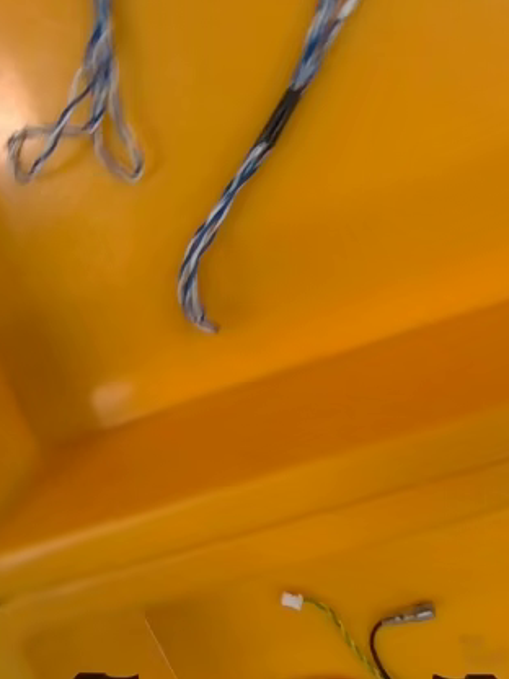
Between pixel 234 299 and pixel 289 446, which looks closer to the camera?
pixel 289 446

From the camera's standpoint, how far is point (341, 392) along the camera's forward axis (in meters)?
0.203

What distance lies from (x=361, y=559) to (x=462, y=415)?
110 mm

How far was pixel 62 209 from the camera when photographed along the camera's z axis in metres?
0.218

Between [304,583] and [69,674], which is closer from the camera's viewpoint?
[69,674]

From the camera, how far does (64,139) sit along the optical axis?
21.0 cm

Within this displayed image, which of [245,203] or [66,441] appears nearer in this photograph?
[245,203]

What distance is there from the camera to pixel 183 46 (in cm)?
20.0

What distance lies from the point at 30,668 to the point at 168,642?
0.085m

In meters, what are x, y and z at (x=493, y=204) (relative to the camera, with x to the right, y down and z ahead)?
(0.077, -0.044, 0.207)

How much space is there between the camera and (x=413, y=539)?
9.72 inches

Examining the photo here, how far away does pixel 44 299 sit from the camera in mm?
228

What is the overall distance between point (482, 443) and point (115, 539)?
10.4 centimetres

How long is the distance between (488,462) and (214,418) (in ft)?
0.303

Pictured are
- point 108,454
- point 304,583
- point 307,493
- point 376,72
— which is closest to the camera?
point 307,493

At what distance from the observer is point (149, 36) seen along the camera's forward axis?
7.86 inches

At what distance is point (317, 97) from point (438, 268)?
0.220ft

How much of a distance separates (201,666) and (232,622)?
28 millimetres

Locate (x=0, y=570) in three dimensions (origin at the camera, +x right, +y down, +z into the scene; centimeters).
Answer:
(-7.3, 6.7, 18.6)

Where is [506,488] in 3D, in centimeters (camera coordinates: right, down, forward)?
(6.8, 4.0, 16.7)

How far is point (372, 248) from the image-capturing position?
21.4 cm

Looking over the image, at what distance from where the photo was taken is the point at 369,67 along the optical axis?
0.198 metres

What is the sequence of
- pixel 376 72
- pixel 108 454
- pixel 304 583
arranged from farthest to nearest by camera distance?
pixel 304 583, pixel 108 454, pixel 376 72
